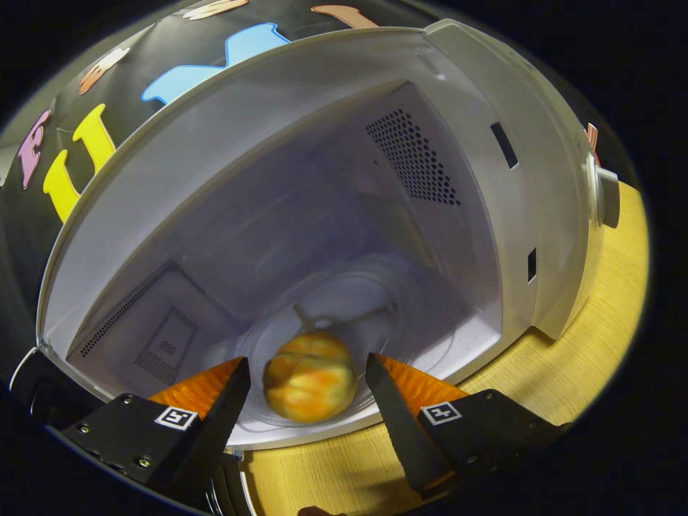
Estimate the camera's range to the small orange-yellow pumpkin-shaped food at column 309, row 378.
11.8 cm
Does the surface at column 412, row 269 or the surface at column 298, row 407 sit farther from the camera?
the surface at column 412, row 269
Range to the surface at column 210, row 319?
28.2 cm
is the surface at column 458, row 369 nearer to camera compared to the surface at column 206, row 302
yes
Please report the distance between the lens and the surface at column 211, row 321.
28.1 cm
